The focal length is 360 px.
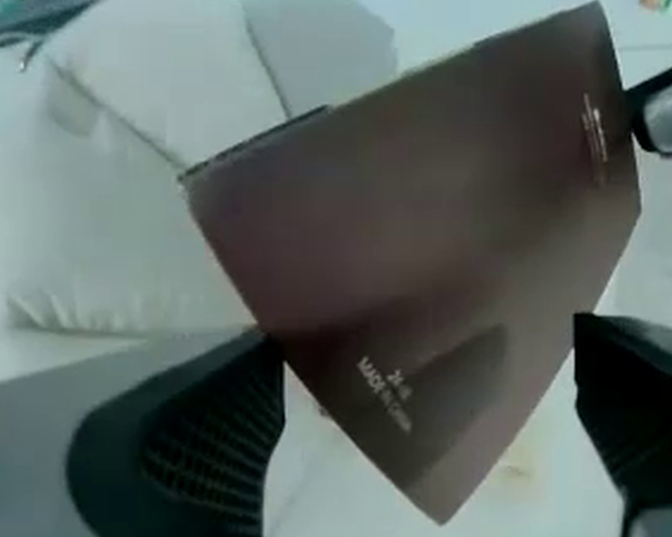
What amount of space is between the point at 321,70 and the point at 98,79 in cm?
29.4

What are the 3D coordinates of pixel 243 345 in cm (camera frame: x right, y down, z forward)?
(-1.9, 1.6, 7.7)

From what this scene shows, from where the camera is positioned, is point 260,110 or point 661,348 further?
point 260,110

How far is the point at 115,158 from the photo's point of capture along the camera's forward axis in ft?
1.055

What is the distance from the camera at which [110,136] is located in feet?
1.050

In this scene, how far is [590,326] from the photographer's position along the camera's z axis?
0.079m

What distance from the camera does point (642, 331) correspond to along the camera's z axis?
0.210ft

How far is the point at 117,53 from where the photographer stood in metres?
0.319

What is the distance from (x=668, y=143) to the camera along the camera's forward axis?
4.18 inches

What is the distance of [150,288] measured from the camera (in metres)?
0.342

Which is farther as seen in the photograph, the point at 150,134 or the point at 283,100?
the point at 283,100

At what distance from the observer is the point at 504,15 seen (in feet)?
2.029

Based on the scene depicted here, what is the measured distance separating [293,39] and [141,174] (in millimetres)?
278

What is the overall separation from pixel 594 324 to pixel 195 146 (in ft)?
1.389

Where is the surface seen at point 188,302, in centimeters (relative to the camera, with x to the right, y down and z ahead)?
(-14.8, 3.9, 37.8)

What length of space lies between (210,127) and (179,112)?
0.040 m

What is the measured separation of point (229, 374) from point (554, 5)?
1.085 metres

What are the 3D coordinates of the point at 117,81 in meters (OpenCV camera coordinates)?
(-0.240, -0.174, 0.329)

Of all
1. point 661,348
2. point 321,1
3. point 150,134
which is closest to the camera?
point 661,348

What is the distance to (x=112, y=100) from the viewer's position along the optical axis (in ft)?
1.096

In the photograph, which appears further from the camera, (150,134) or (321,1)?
(321,1)

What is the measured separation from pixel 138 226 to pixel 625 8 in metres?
1.311

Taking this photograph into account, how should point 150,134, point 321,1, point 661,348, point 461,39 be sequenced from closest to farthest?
1. point 661,348
2. point 150,134
3. point 321,1
4. point 461,39
